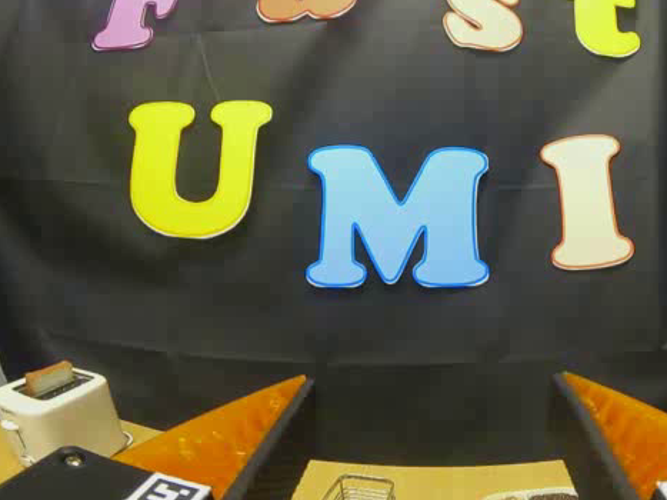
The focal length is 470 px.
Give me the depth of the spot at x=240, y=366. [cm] 86.3
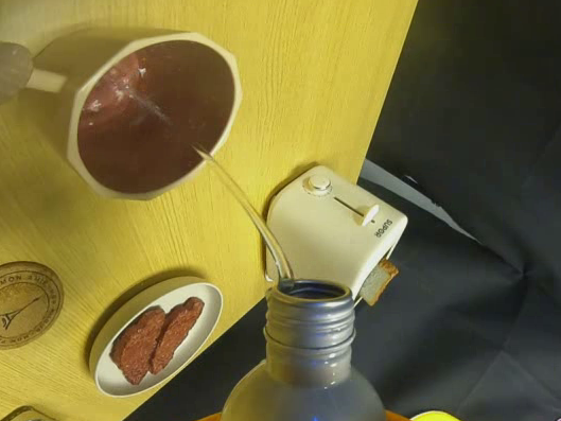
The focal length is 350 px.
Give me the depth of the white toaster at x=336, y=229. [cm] 42.1
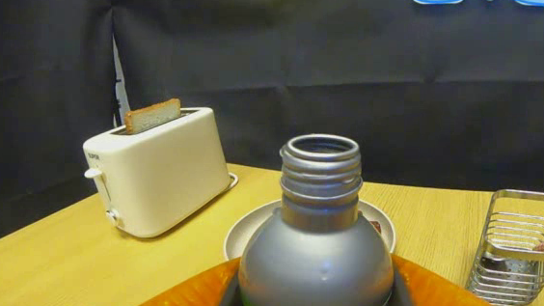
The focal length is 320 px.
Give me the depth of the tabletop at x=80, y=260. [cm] 37.8
